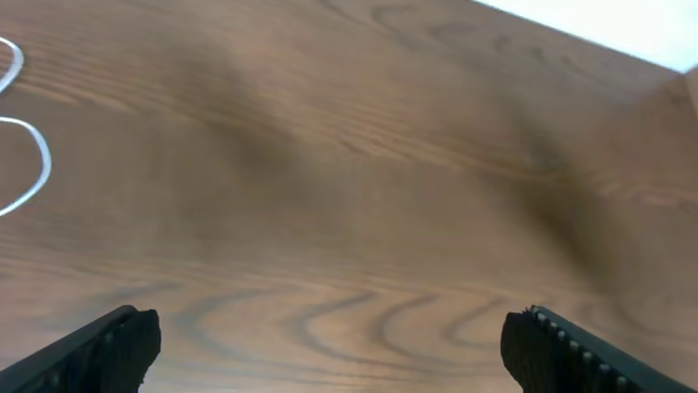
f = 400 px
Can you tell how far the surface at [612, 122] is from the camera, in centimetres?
76.7cm
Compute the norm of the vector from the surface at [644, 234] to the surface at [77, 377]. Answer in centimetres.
83.1cm
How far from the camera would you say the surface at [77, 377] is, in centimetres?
7.2cm
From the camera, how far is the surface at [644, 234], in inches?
27.3in
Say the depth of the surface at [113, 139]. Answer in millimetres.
411mm
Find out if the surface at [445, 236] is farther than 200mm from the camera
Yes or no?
yes
